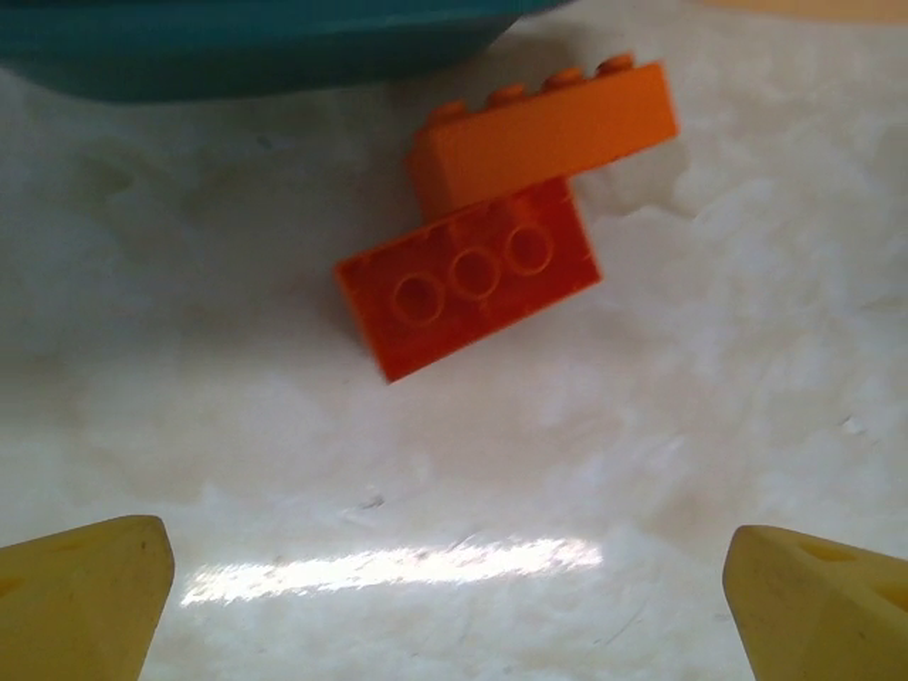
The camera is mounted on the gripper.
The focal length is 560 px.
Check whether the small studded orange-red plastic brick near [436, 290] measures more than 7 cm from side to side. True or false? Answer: False
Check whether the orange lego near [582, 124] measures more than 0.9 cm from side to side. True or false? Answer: True
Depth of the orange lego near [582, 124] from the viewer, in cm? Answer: 13.3 cm.
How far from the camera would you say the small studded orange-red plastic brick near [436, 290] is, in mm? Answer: I'd say 139 mm.
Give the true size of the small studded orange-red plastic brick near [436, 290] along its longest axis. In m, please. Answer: Estimated 0.063 m.
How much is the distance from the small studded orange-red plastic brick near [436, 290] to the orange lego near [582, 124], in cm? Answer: ~5.3 cm
